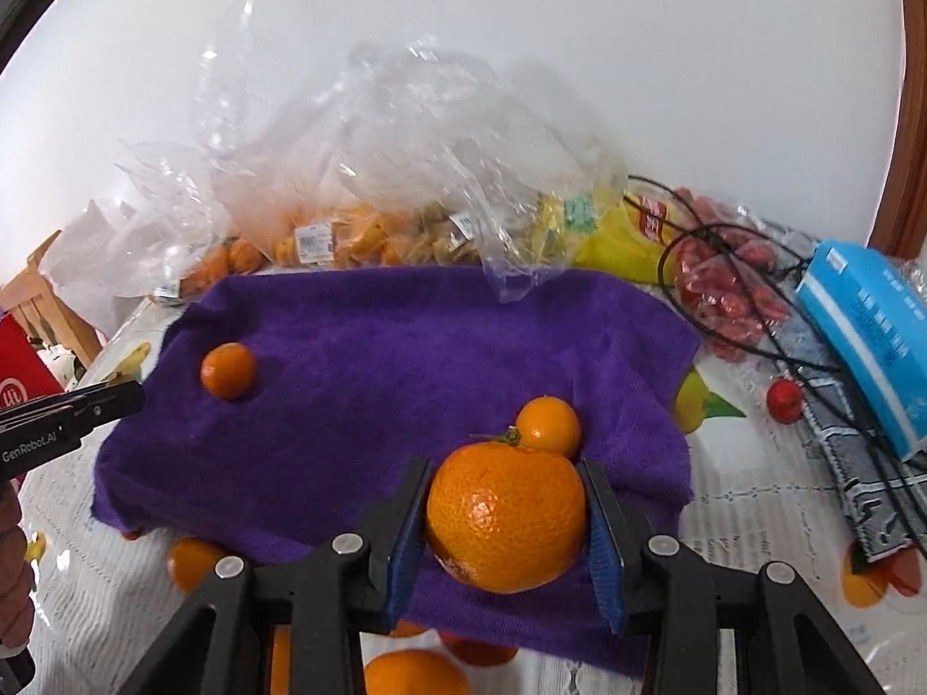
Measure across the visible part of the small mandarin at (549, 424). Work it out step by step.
True span ~ 3.2 cm
Opposite edges: (517, 416), (582, 433)
Apparent span = sqrt((582 - 517)**2 + (433 - 416)**2) = 67 px
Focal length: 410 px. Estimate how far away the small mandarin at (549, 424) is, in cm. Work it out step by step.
Distance from the camera = focal length * true span / apparent span = 410 * 3.2 / 67 = 19.6 cm
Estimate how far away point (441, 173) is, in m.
0.286
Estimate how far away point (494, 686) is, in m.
0.126
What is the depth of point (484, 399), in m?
0.232
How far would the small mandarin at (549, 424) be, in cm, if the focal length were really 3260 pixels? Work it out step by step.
Distance from the camera = focal length * true span / apparent span = 3260 * 3.2 / 67 = 155.7 cm
